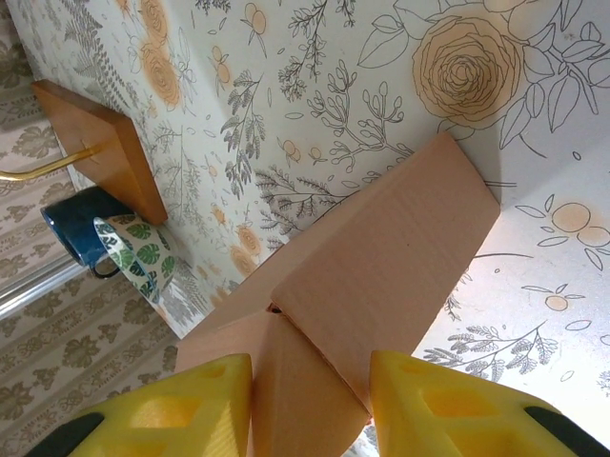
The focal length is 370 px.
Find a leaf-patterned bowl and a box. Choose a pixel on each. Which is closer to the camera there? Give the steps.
Leaf-patterned bowl: at (138, 247), depth ≈ 39.4 cm
Box: at (360, 285), depth ≈ 10.7 cm
Compare the depths: 10.7 < 39.4
Answer: box
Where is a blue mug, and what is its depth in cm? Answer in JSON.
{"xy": [71, 216], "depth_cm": 44.6}
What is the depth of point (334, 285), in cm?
10.2
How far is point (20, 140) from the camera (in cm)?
55.1
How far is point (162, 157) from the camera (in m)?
0.344
